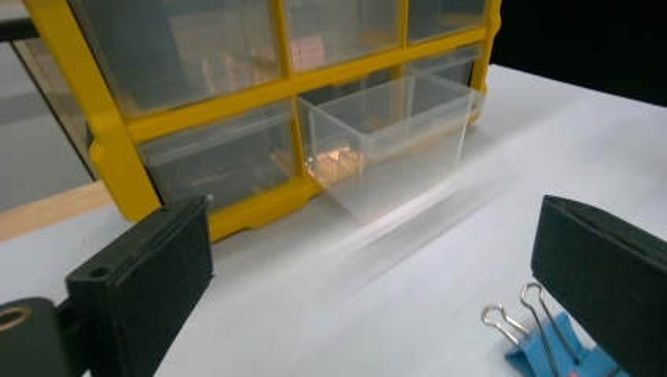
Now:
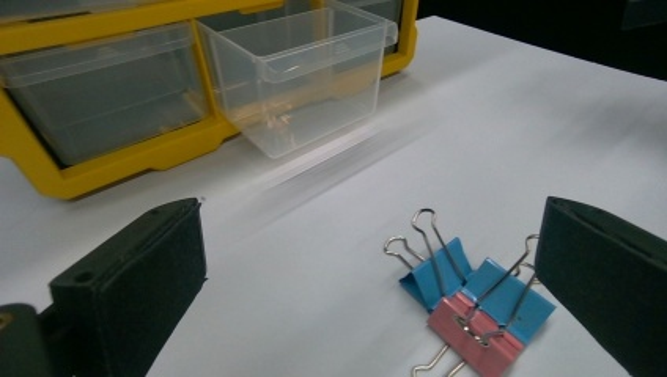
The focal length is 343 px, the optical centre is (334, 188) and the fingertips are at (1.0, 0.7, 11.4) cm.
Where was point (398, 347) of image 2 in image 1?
out of view
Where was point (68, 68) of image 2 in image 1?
[193, 145]
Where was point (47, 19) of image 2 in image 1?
[184, 107]
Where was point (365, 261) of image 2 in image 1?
[464, 331]
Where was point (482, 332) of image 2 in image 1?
out of view
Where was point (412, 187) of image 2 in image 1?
[501, 251]
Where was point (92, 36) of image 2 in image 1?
[214, 117]
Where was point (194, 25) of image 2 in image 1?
[294, 101]
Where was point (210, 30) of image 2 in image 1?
[309, 105]
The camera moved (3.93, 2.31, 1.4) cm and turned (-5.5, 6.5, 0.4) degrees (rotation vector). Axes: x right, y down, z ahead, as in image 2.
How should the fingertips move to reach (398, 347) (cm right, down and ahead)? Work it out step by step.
In image 1: out of view, so can't triangulate
Depth: about 18.4 cm
Right of the camera = (x - centre x) * depth / focal length = (398 - 334) * 18.4 / 343 = 3.4 cm
Down from the camera = (y - centre y) * depth / focal length = (347 - 188) * 18.4 / 343 = 8.5 cm
From the fingertips = (right, down, depth) - fingertips = (3.4, 8.5, 18.4) - (1.0, 0.7, 11.4) = (2.4, 7.8, 7.0) cm
Would the fingertips close on that exact spot? no
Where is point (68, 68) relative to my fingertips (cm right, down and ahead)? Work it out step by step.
In image 1: (193, 145)
Lens distortion: small
Corrected for the turn = (193, 145) rotated by (5.5, -6.5, -0.4) degrees = (142, 109)
Shift in x = 142 - 68 = 74 px
Pixels from centre = 142 - 334 = -192 px
Depth = (focal length * move right - pixels from centre * move ahead) / shift = (343 * 3.93 - (-192) * 1.4) / 74 = (1347.99 - (-268.8)) / 74 = 1616.79 / 74 = 21.8 cm
Right of the camera: about -17.1 cm
Down from the camera: about -7.8 cm
From the fingertips = (right, down, depth) - fingertips = (-17.1, -7.8, 21.8) - (1.0, 0.7, 11.4) = (-18.1, -8.5, 10.4) cm
Would the fingertips close on that exact spot? no
